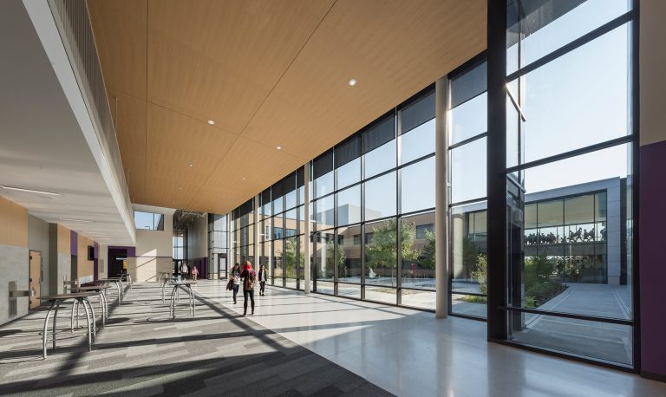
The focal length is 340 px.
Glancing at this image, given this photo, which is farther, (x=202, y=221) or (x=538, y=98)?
(x=202, y=221)

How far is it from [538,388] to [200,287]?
1719 centimetres

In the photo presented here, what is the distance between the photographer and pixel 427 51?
5820 mm

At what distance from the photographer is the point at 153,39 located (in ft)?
17.1

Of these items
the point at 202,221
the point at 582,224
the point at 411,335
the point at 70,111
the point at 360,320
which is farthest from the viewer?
the point at 202,221

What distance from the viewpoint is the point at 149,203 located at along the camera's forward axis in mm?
20484

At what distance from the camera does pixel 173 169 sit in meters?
12.7

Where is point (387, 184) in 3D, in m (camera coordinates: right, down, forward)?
(1.59, -0.42, 9.99)

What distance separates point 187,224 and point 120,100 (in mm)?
29769

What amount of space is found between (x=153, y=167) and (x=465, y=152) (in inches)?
423

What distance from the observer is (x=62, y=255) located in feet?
40.1

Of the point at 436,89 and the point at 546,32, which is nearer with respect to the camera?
the point at 546,32

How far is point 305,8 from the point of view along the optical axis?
15.5ft

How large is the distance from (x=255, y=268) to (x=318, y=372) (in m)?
15.8

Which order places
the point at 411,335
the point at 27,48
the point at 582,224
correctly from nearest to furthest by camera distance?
1. the point at 27,48
2. the point at 582,224
3. the point at 411,335

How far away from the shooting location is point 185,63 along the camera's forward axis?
587 centimetres

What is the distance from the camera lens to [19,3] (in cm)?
202

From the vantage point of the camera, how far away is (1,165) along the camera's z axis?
206 inches

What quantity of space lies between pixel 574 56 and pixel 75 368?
8.20m

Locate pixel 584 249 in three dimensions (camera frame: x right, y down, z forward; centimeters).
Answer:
(356, 72, 481)

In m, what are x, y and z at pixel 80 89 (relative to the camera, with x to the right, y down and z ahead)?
(-2.56, -1.10, 3.45)

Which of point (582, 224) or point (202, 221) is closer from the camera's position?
point (582, 224)

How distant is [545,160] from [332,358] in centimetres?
437
